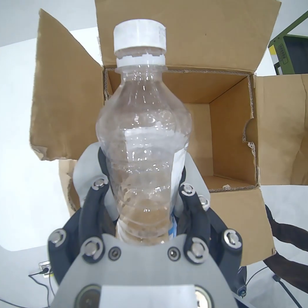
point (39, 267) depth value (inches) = 33.6
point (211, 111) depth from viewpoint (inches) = 16.1
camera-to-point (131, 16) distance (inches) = 6.7
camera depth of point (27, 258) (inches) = 33.3
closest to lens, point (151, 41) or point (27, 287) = point (151, 41)
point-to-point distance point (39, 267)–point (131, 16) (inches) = 56.1
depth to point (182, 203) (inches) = 3.7
